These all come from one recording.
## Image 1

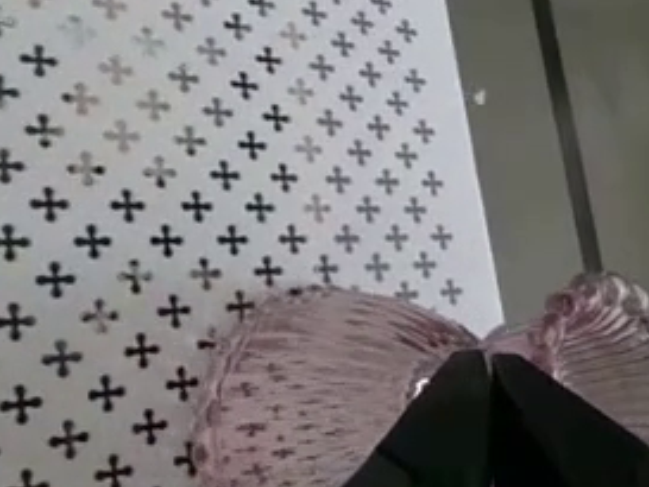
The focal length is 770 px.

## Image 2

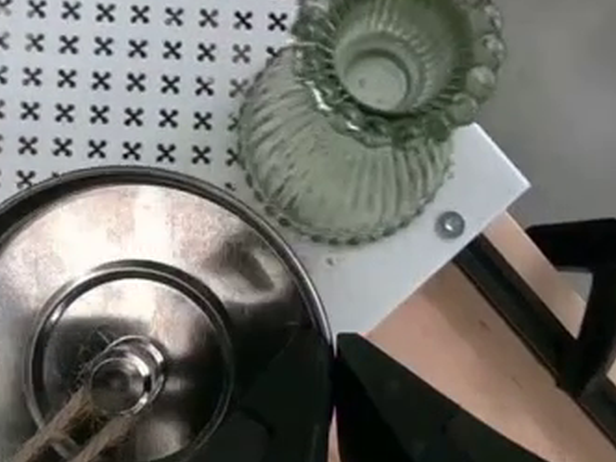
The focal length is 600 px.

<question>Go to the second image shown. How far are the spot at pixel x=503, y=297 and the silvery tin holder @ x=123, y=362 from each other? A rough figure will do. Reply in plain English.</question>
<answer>Best guess: 283 mm.</answer>
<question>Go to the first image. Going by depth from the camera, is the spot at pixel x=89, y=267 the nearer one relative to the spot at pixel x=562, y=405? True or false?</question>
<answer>false</answer>
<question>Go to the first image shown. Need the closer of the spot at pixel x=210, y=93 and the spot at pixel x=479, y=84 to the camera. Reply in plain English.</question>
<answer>The spot at pixel x=210, y=93 is closer to the camera.</answer>
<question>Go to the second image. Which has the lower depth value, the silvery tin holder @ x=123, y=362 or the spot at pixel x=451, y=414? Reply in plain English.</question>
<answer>It's the spot at pixel x=451, y=414.</answer>
